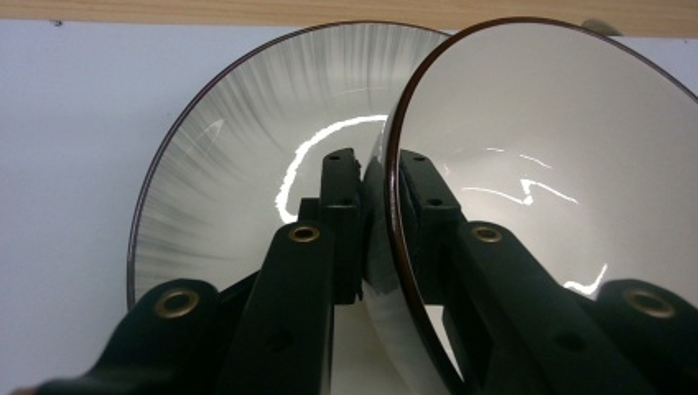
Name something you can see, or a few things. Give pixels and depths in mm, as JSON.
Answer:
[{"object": "plate", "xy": [247, 155], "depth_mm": 124}, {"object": "bowl", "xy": [544, 155], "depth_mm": 138}]

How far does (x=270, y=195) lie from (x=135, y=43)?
8.9 cm

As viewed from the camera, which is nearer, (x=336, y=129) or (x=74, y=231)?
(x=74, y=231)

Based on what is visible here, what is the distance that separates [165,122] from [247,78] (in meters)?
0.041

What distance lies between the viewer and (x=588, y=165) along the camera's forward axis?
13.2 cm

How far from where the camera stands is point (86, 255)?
11.1 centimetres

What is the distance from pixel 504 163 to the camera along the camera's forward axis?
0.470ft

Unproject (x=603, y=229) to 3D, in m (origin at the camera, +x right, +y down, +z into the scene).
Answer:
(0.098, 0.013, 0.135)

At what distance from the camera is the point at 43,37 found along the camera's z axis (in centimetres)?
13.6

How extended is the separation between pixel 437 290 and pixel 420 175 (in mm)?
29

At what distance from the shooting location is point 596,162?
129 mm

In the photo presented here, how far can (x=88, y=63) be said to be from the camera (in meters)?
0.137

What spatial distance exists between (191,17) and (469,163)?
157mm

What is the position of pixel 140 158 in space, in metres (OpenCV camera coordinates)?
(-0.075, -0.014, 0.128)

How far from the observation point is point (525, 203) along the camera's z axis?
0.479 ft

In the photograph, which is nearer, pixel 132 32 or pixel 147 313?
pixel 147 313

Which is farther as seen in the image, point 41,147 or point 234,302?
point 41,147

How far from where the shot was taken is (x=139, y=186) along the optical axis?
12.4 centimetres
